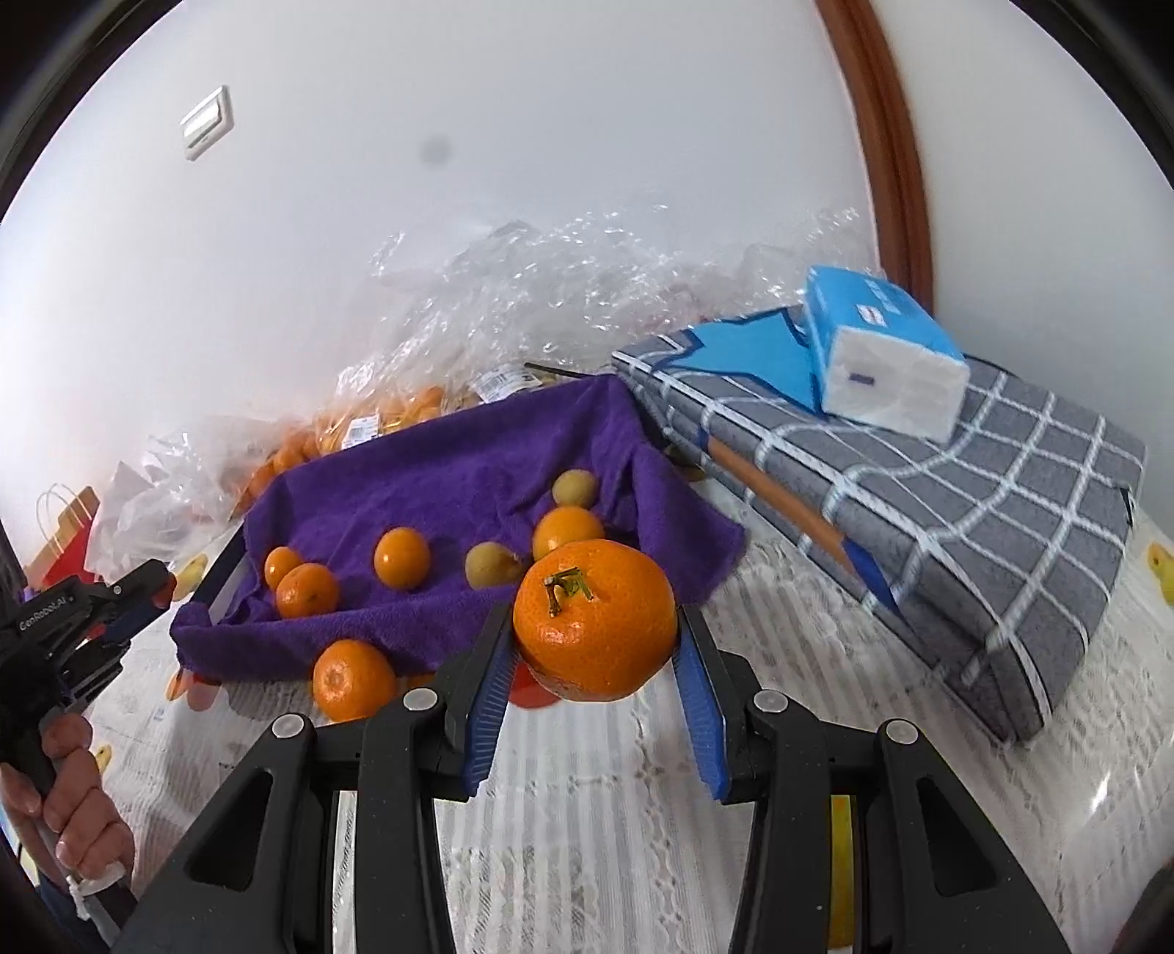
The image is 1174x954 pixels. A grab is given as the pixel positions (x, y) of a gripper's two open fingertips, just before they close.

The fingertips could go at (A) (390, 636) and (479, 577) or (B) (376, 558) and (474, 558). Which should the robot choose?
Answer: B

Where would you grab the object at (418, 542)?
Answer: [[372, 600], [451, 545]]

